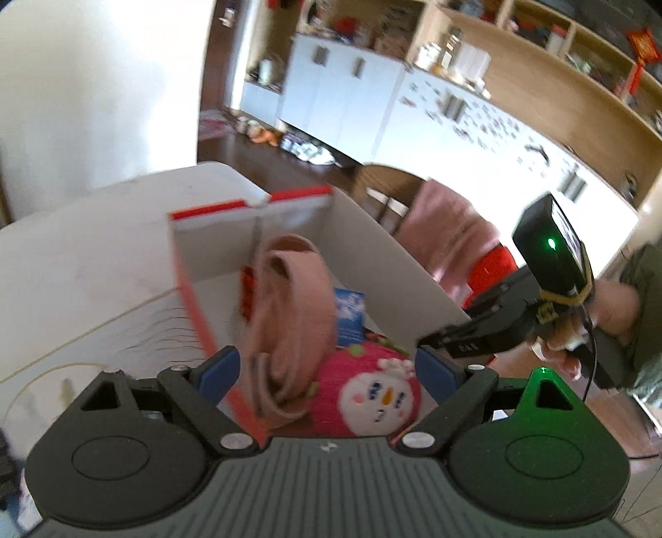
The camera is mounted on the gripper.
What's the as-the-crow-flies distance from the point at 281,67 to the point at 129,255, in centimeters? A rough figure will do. 276 centimeters
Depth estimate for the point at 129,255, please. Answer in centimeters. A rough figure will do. 36 centimeters
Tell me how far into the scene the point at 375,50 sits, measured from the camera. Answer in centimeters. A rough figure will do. 184 centimeters
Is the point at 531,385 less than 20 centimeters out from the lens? yes
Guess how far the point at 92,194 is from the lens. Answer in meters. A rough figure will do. 0.42 meters
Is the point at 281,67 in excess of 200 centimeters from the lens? yes
